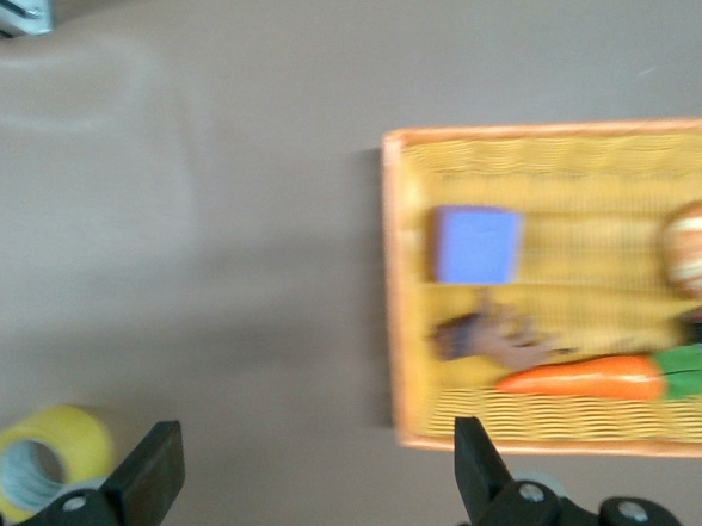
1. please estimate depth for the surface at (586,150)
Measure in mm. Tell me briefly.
In this image, the depth of the surface at (586,150) is roughly 398mm.
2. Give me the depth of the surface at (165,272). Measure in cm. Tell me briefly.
From the lens, the surface at (165,272) is about 48.7cm away.
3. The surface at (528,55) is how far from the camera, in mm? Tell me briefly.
Along the camera's viewing axis, the surface at (528,55) is 435mm out.
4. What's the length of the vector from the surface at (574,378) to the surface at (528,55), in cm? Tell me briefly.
The surface at (574,378) and the surface at (528,55) are 31.1cm apart.
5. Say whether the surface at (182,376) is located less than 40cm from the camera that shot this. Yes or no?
no
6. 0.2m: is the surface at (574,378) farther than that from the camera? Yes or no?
yes
